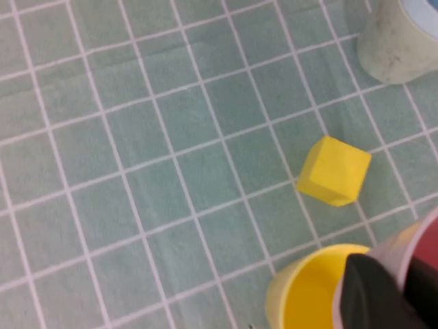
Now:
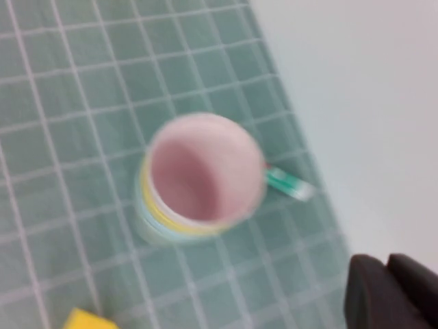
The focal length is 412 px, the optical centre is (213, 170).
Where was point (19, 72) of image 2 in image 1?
out of view
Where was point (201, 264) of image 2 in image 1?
[433, 104]
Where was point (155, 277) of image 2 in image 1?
[384, 115]
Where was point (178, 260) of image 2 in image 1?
[407, 99]
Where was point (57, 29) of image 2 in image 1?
out of view
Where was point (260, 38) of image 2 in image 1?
out of view
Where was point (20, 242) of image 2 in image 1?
[247, 77]
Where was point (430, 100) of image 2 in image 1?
out of view
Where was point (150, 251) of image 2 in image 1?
[376, 89]
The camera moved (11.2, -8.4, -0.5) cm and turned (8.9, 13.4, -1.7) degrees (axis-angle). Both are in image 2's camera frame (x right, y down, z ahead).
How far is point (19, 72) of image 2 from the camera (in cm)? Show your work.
Same point in image 1: out of view, so can't triangulate
Depth by eye: about 40.2 cm
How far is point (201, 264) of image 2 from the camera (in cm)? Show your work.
Same point in image 1: (433, 104)
Lens distortion: small
With the camera's turn undone = (433, 104) rotated by (-8.9, -13.4, 1.7) degrees = (320, 176)
Shift in x = 320 - 201 = 119 px
Pixels from centre = 320 - 213 = 107 px
Depth = (focal length * move right - pixels from centre * move ahead) / shift = (412 * 11.2 - 107 * (-0.5)) / 119 = (4614.4 - (-53.5)) / 119 = 4667.9 / 119 = 39.2 cm
